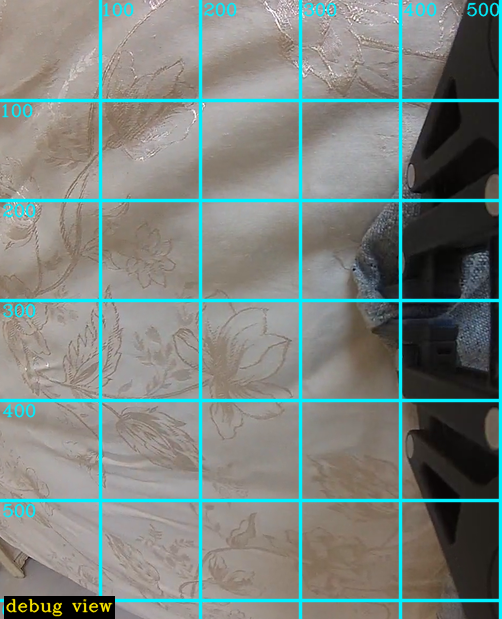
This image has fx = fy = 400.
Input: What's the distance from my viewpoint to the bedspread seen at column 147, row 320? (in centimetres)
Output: About 19.6 cm
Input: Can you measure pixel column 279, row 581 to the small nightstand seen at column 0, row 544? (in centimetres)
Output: About 138.8 cm
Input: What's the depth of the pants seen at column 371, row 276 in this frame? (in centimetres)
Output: About 13.3 cm
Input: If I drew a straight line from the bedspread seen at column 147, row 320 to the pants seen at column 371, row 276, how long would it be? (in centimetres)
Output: About 11.5 cm
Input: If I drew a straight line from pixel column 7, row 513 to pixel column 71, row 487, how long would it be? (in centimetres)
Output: About 26.7 cm
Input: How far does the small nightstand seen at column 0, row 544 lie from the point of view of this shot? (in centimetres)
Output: About 104.4 cm
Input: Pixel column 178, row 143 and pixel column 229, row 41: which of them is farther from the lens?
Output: Pixel column 178, row 143
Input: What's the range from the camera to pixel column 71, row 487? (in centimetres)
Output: About 30.8 cm
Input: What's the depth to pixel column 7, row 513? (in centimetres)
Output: About 43.9 cm
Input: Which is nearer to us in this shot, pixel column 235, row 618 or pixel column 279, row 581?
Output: Pixel column 279, row 581
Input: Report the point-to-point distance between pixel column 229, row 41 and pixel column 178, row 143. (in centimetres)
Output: About 4.7 cm
